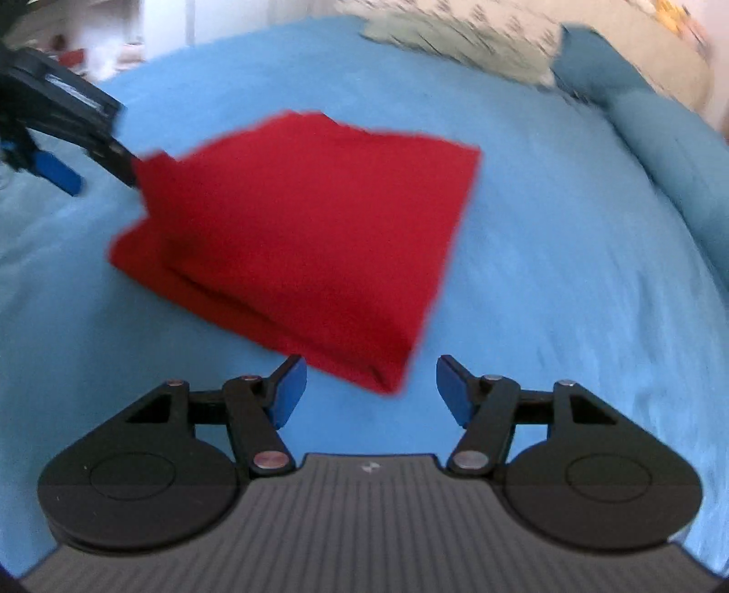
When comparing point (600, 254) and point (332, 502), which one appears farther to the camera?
point (600, 254)

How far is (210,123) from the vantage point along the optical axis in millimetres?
342

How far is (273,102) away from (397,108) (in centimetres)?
18.5

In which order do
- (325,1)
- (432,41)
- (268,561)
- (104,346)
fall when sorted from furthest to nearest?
1. (325,1)
2. (432,41)
3. (104,346)
4. (268,561)

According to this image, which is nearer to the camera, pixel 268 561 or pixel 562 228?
pixel 268 561

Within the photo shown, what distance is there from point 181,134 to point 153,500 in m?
0.389

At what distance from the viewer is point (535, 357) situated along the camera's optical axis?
0.183 m

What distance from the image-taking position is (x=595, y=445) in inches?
2.12

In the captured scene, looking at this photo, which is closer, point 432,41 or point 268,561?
point 268,561

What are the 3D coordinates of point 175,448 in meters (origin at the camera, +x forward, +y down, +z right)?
(0.055, 0.032, -0.039)

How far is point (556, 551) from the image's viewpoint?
33 mm

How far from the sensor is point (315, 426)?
0.509 ft

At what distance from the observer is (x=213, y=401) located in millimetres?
81

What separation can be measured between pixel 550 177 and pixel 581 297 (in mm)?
255

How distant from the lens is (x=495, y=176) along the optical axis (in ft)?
1.190

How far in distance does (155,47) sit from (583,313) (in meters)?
1.113

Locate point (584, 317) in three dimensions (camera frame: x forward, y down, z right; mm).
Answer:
(216, 20, 161)

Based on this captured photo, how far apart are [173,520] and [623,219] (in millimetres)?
532

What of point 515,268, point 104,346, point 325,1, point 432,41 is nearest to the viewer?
point 104,346

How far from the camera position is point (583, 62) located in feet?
2.798

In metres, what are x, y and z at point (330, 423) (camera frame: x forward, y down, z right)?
(0.157, 0.066, -0.019)

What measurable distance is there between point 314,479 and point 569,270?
0.909ft

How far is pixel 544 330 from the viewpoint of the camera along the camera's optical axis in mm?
200
